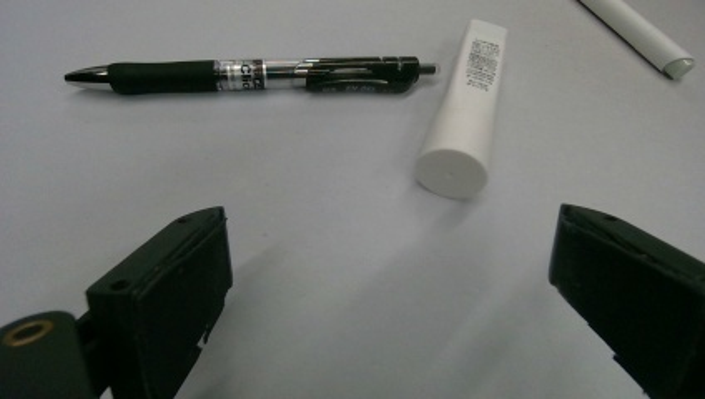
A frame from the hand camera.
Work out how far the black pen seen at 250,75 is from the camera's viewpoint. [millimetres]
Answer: 145 millimetres
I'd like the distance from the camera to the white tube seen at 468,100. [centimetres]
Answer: 13.3 centimetres
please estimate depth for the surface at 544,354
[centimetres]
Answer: 11.0 centimetres
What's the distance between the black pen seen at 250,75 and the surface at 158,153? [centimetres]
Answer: 4.7 centimetres
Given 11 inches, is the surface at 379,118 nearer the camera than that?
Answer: Yes
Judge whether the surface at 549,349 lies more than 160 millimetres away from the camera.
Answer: No
